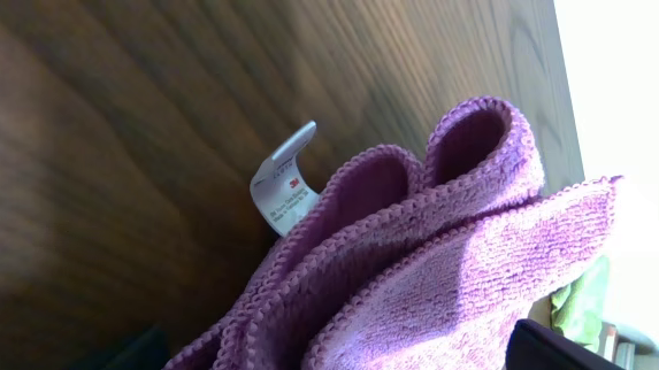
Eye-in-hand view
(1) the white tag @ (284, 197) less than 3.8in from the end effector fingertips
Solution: yes
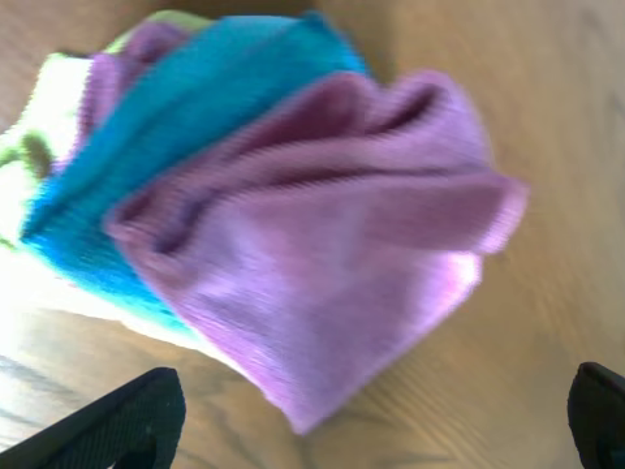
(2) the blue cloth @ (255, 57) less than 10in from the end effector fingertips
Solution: yes
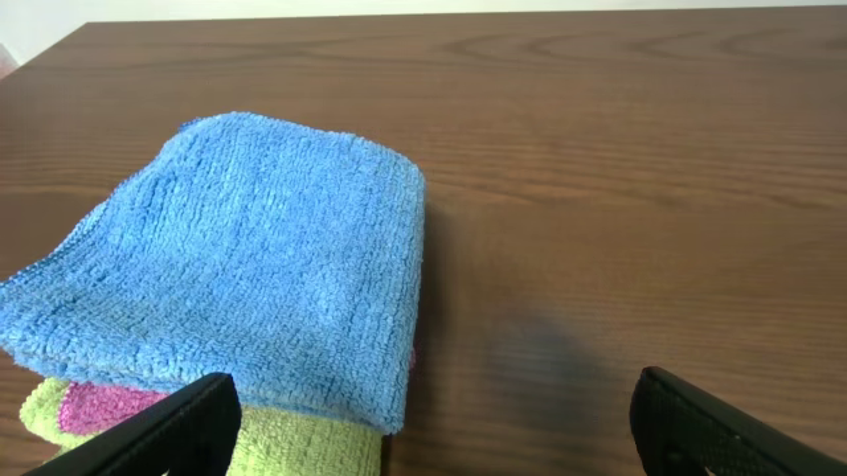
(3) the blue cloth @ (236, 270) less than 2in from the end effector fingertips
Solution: no
